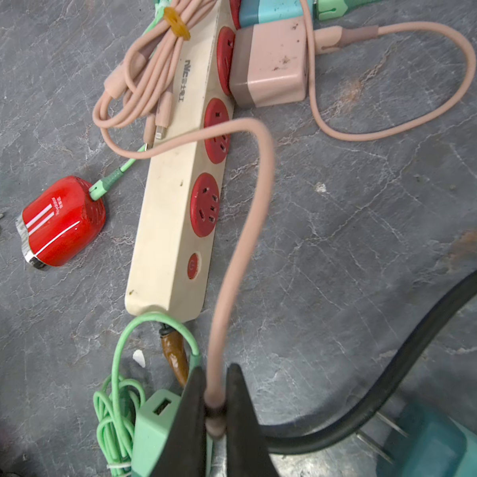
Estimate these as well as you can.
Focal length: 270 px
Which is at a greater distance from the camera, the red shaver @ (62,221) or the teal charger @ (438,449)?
red shaver
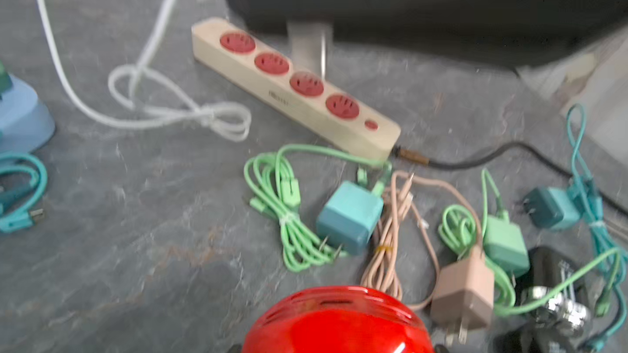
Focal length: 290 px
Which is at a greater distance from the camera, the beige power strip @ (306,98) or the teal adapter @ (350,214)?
beige power strip
